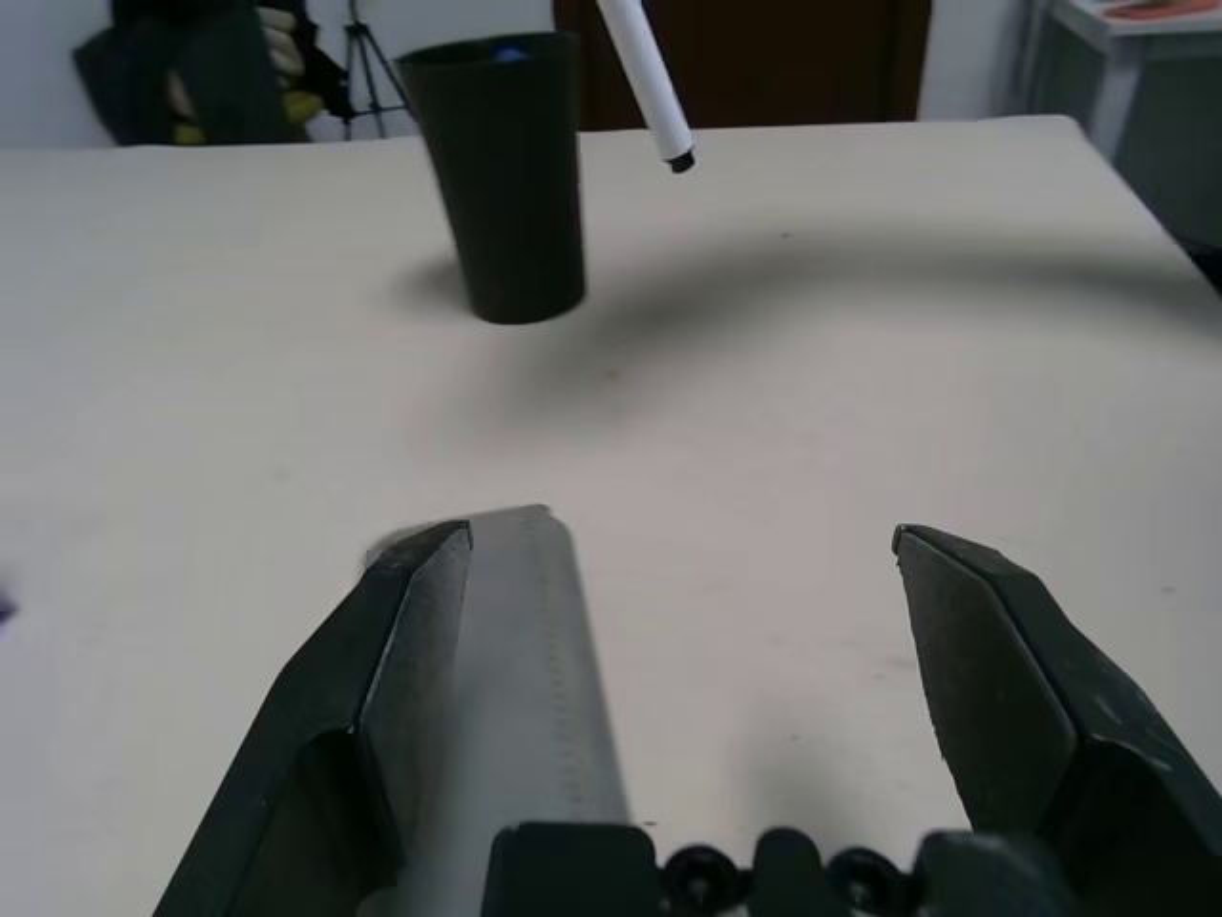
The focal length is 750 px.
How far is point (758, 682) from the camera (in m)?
0.184
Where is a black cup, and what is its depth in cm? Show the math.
Pixel: (506, 182)
Endpoints: (485, 39), (525, 323)
Size in the image = sqrt((525 - 485)**2 + (323 - 39)**2) = 287 px
True size ~ 13.1 cm
Depth = focal length * true size / size in the image = 750 * 13.1 / 287 = 34.2 cm
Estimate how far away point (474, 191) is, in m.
0.317
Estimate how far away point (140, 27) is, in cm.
142.9
